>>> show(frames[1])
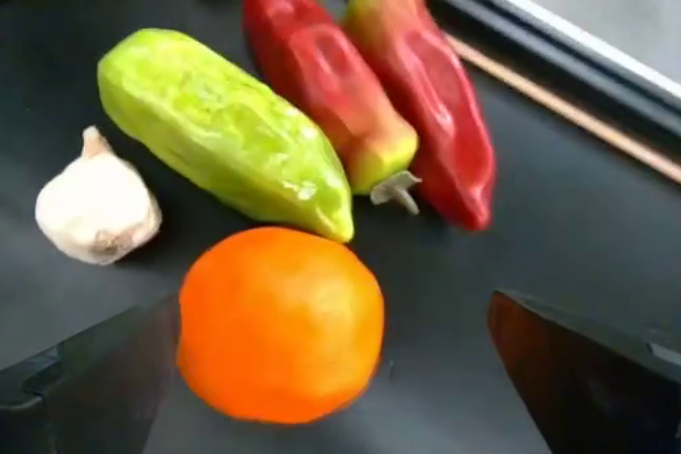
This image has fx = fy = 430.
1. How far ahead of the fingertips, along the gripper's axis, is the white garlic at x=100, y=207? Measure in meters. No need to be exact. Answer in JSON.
{"estimate_m": 0.06}
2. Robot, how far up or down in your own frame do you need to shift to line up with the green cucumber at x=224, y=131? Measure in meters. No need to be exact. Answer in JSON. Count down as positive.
{"down_m": -0.04}
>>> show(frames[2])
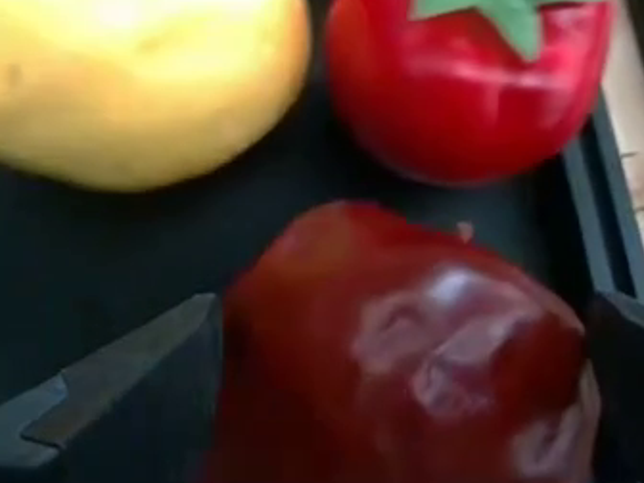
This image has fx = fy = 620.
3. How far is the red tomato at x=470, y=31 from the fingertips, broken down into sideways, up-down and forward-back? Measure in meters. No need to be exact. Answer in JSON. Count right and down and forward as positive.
{"right_m": 0.01, "down_m": -0.05, "forward_m": 0.04}
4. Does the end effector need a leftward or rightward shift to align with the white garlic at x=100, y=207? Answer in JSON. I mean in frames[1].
{"estimate": "left"}
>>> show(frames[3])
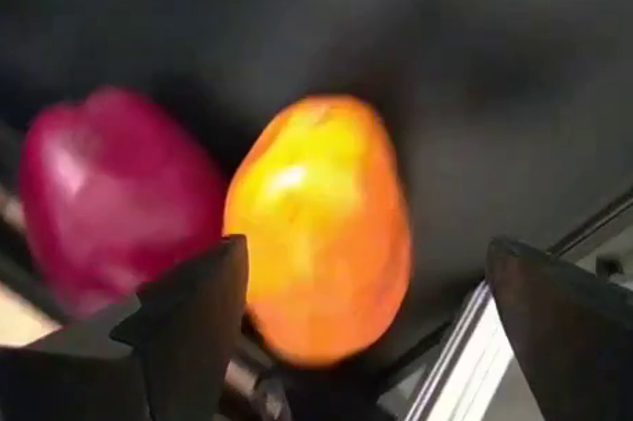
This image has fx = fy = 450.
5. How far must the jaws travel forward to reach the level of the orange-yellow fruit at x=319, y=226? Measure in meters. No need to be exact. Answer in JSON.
{"estimate_m": 0.04}
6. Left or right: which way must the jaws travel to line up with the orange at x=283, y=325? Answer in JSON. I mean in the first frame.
{"estimate": "left"}
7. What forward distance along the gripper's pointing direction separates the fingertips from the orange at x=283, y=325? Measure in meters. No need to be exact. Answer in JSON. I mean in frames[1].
{"estimate_m": 0.02}
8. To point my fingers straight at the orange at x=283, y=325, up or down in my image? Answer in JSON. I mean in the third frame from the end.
{"estimate": "down"}
